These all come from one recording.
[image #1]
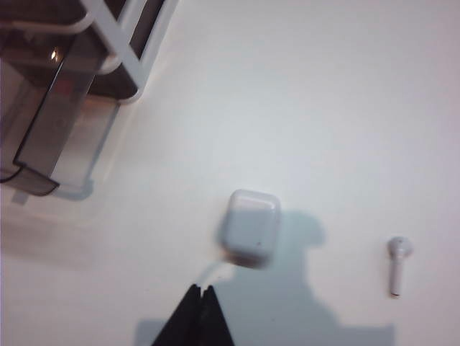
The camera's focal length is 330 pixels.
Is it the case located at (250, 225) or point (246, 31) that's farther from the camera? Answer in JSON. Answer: {"answer": "point (246, 31)"}
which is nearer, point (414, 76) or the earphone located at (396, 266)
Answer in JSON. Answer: {"answer": "earphone located at (396, 266)"}
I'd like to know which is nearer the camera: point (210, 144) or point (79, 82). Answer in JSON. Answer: {"answer": "point (79, 82)"}
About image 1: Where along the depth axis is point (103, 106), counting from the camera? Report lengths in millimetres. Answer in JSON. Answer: {"answer_mm": 347}
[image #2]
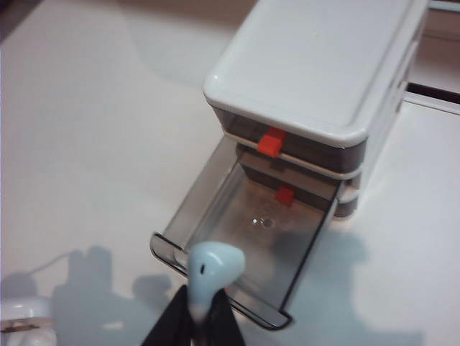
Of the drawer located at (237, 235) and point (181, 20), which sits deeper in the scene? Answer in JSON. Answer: {"answer": "point (181, 20)"}
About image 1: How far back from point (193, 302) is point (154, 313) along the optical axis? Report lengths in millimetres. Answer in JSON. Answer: {"answer_mm": 172}
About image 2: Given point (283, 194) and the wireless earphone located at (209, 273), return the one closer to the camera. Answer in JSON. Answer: {"answer": "wireless earphone located at (209, 273)"}
